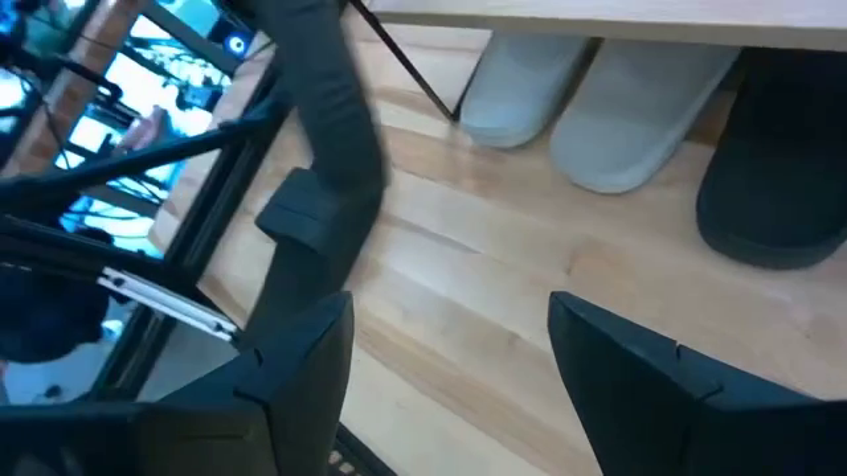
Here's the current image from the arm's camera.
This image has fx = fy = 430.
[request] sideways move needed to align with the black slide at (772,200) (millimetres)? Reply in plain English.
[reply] Roughly 197 mm right for the black slide at (772,200).
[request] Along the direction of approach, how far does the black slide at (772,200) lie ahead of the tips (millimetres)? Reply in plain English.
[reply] 148 mm forward.
